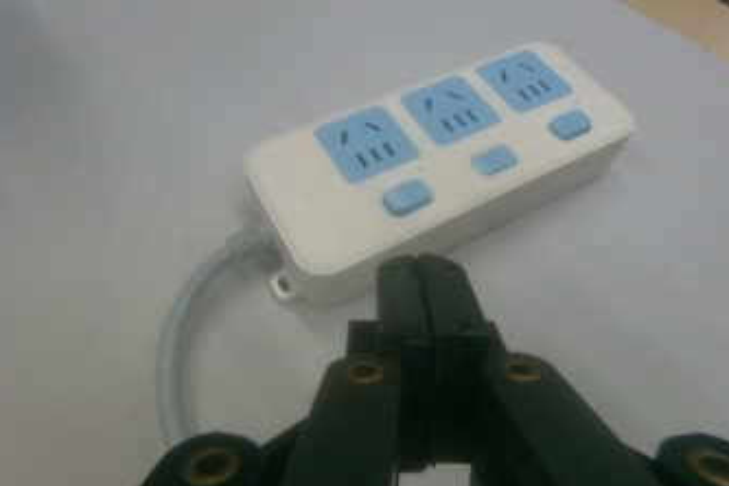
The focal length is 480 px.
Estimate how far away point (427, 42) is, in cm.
27.8
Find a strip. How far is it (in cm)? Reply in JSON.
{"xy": [436, 165], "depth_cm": 19.5}
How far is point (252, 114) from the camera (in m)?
0.245
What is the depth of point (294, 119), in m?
0.245
